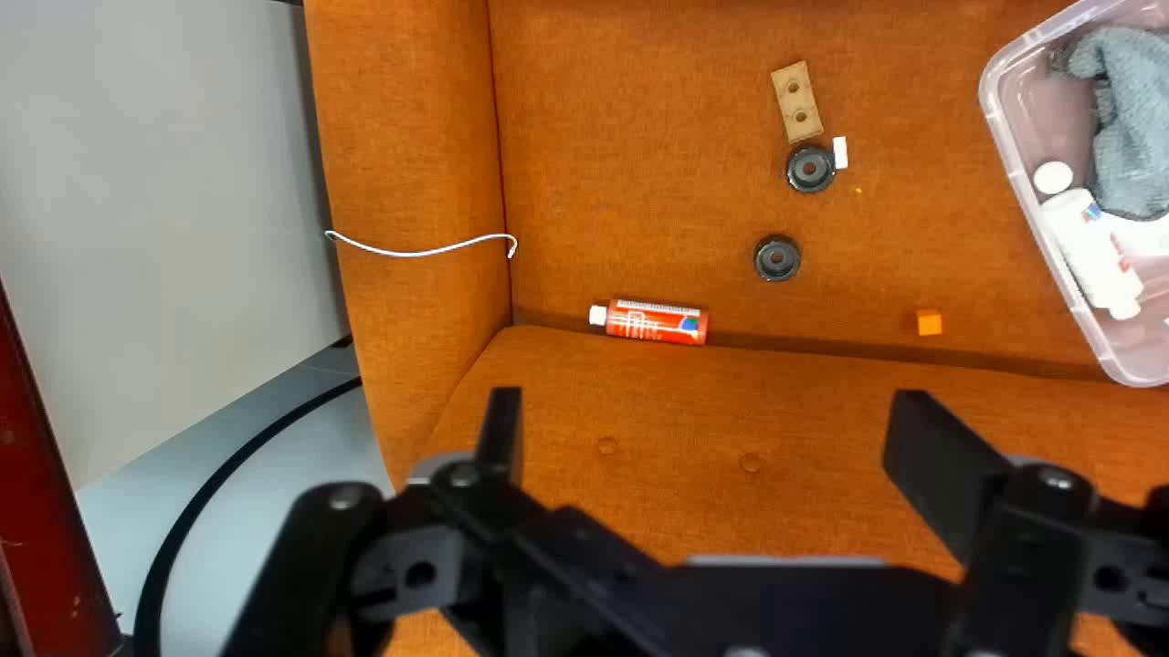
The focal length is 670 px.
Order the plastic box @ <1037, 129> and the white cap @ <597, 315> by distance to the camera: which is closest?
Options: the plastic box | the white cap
the plastic box
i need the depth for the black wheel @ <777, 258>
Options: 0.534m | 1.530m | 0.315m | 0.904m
0.904m
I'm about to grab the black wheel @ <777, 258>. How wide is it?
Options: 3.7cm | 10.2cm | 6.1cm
6.1cm
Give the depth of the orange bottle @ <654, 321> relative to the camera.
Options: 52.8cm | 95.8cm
95.8cm
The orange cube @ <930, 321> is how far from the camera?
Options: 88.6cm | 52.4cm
88.6cm
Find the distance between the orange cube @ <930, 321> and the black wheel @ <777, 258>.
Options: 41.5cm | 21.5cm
21.5cm
